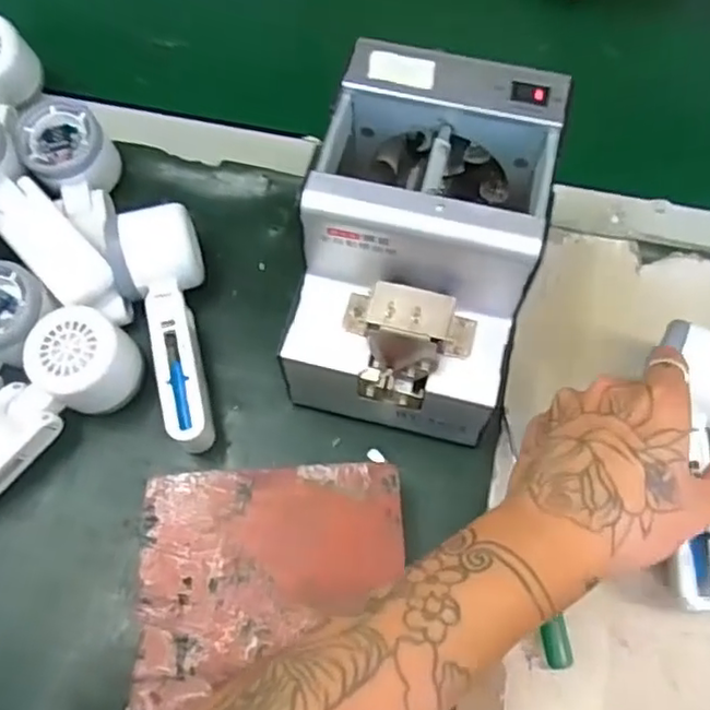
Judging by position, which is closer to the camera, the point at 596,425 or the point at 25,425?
the point at 596,425

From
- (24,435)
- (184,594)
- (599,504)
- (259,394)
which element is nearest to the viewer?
(599,504)

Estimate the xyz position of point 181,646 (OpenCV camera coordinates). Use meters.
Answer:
(-0.090, 0.152, 0.356)

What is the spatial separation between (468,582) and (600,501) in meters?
0.07

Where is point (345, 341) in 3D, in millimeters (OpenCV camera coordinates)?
(-5, -8, 388)

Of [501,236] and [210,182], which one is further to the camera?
[210,182]

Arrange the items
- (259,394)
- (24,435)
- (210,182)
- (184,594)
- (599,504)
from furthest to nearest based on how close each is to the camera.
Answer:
(210,182), (259,394), (24,435), (184,594), (599,504)

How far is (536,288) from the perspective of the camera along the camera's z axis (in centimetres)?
48.5

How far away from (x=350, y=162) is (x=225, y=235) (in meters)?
0.13

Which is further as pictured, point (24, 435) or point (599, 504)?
point (24, 435)

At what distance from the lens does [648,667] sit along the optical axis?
38.2cm

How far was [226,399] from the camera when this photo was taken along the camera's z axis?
460 millimetres

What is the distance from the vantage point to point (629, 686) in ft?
1.25

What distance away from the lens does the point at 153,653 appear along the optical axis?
1.164 feet

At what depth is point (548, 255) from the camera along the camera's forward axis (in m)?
0.50

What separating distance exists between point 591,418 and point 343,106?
0.21m

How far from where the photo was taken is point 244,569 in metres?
0.37

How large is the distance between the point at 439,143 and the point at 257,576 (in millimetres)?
256

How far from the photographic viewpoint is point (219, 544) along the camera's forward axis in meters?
0.38

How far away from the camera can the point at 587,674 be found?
1.258 ft

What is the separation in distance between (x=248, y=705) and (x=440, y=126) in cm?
30.4

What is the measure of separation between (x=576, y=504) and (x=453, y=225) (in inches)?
5.69

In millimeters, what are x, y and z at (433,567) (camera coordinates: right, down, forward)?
(35, 96, 309)
